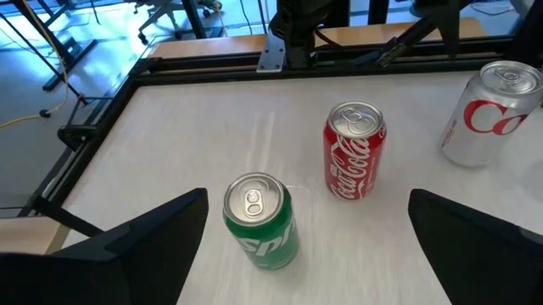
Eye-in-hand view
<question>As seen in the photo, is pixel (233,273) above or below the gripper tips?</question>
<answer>Below.</answer>
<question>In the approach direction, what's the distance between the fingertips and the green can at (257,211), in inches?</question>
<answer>4.1 inches.</answer>
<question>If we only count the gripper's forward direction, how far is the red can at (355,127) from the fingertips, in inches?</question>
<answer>6.6 inches.</answer>
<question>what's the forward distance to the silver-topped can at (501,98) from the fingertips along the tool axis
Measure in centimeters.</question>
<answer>18.1 centimeters.</answer>
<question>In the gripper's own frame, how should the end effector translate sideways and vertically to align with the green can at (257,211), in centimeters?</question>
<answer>Left: 2.4 centimeters, then down: 6.7 centimeters.</answer>
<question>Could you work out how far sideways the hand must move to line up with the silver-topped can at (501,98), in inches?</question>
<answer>Right: 8.6 inches.</answer>
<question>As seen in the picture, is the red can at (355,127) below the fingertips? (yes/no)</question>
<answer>No.</answer>
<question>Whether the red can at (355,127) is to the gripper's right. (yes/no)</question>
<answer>Yes.</answer>
